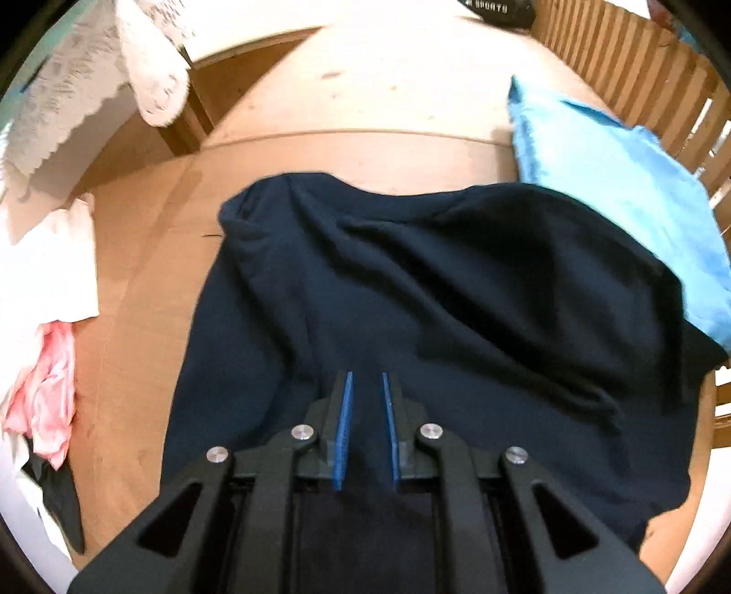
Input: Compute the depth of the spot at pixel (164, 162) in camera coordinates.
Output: 0.309 metres
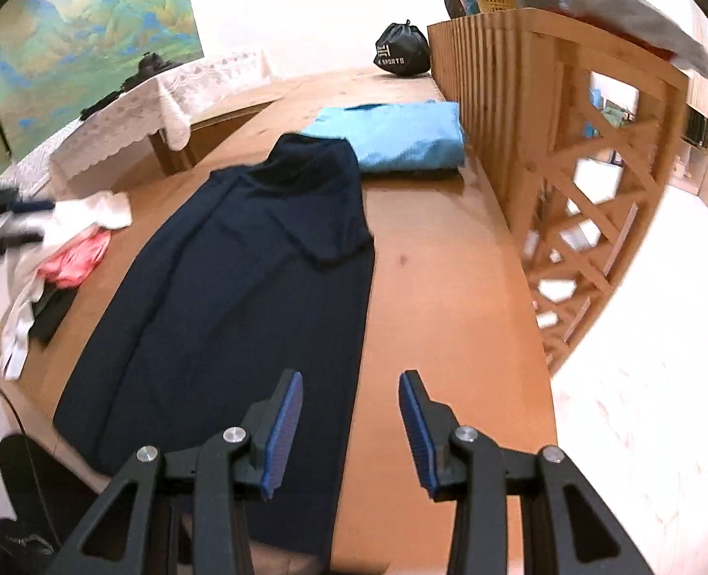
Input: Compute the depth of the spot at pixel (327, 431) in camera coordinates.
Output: 0.217 metres
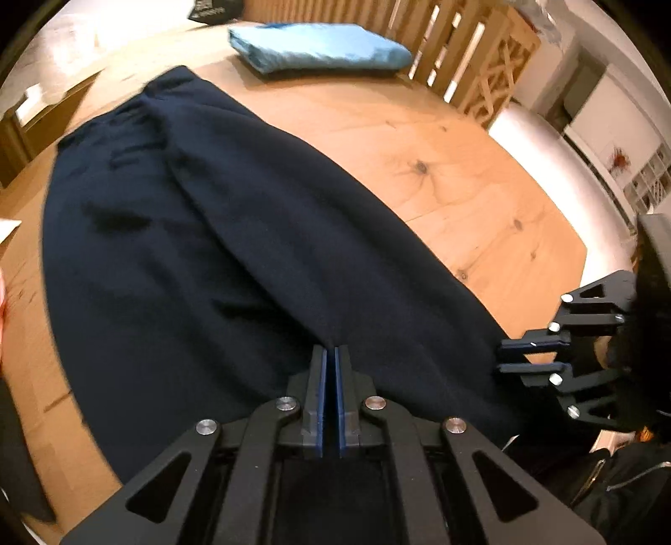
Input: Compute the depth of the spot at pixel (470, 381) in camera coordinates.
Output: 0.127 metres
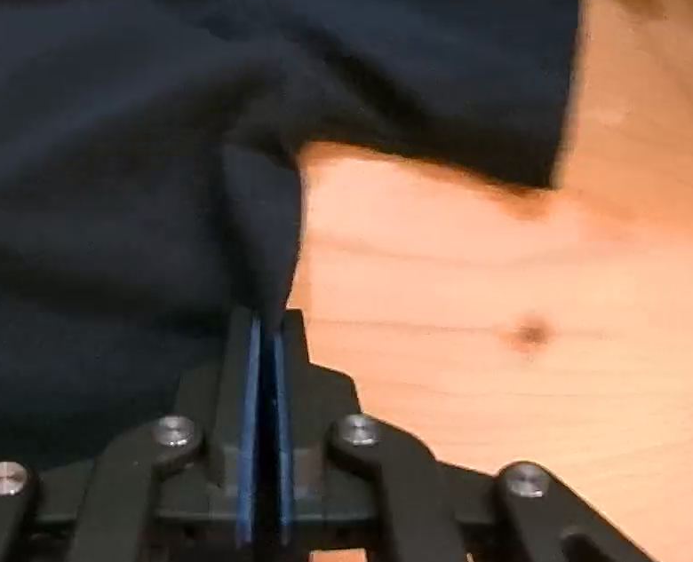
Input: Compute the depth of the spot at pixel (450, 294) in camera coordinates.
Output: 0.148 metres
